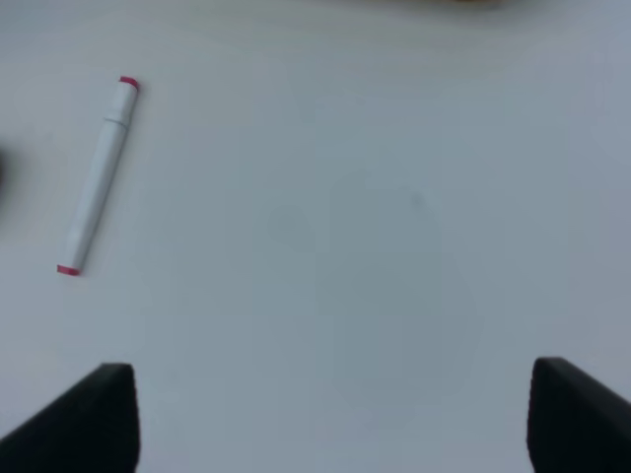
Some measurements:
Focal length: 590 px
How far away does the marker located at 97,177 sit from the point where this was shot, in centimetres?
roughly 44 centimetres

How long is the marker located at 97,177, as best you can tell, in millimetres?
roughly 157 millimetres

